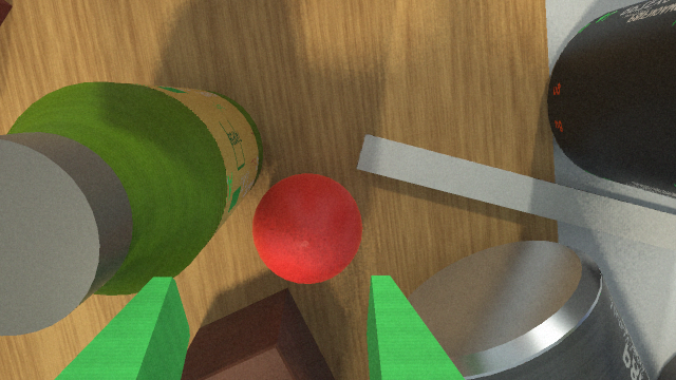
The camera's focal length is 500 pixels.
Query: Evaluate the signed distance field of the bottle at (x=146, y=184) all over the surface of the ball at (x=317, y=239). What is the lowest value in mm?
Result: 5
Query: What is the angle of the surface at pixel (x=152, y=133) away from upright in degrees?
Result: 24
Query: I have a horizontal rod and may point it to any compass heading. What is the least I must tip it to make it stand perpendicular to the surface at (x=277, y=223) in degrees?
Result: 55
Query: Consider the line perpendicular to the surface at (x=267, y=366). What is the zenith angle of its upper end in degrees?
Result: 0
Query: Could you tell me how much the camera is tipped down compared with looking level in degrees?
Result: 80
